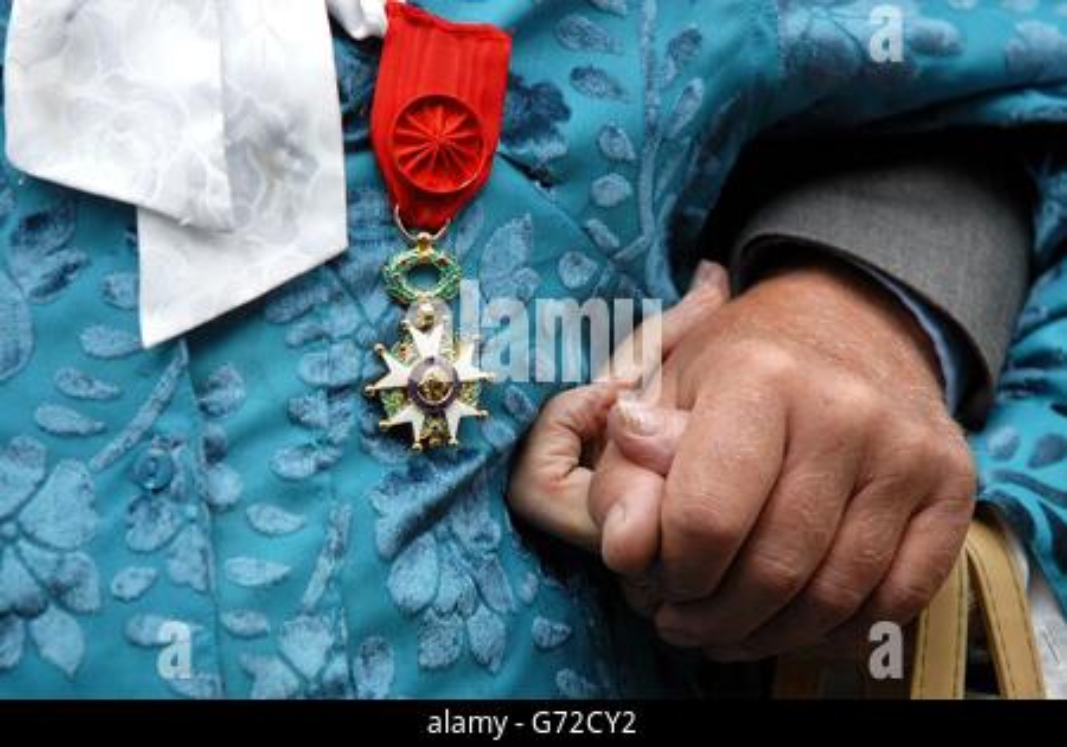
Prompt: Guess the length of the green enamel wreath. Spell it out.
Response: Two centimetres.

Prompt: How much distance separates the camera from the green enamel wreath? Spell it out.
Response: Seventy-two centimetres.

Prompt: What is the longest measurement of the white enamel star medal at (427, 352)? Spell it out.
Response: Seven centimetres.

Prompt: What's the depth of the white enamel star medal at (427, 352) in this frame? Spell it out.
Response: Seventy-one centimetres.

